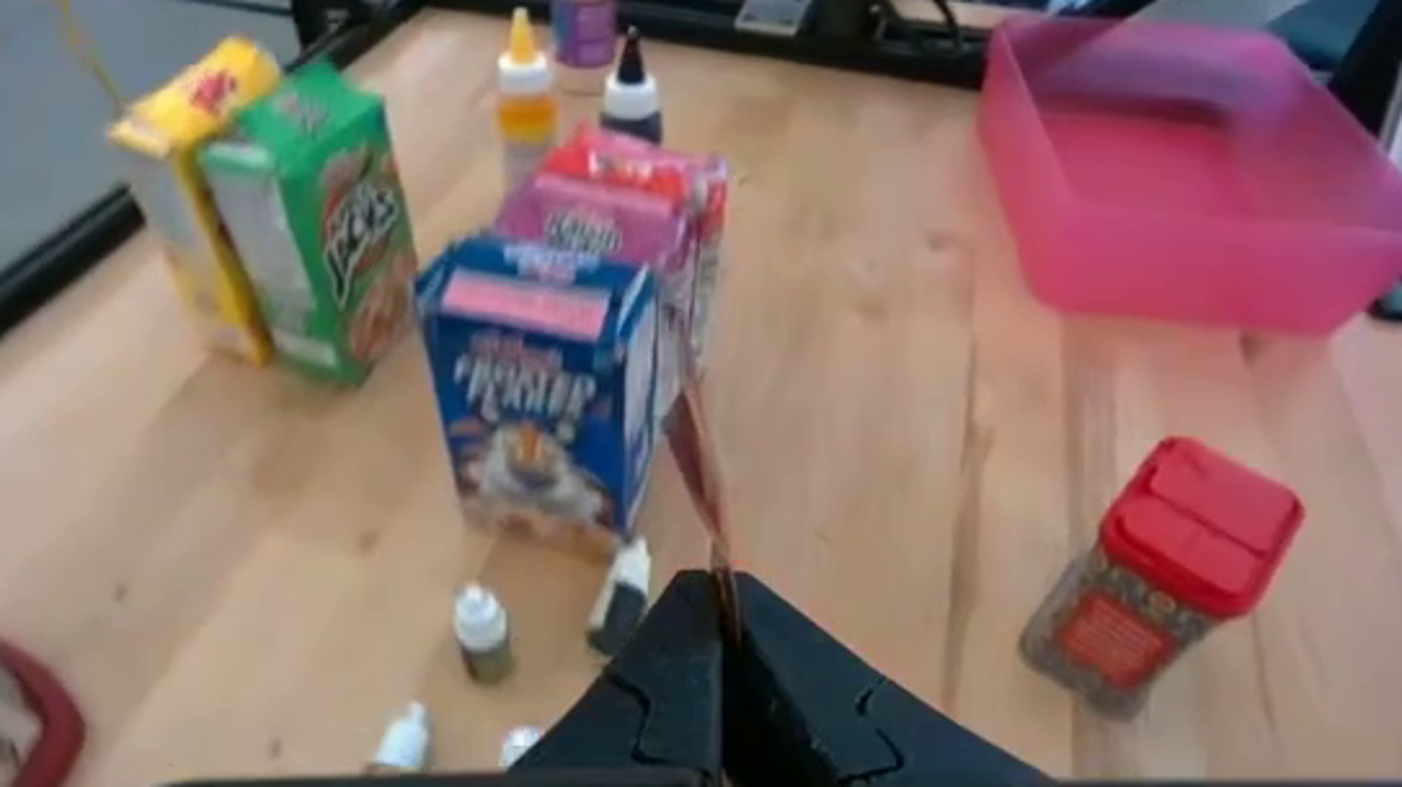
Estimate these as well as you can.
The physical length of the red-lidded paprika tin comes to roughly 0.095 metres.
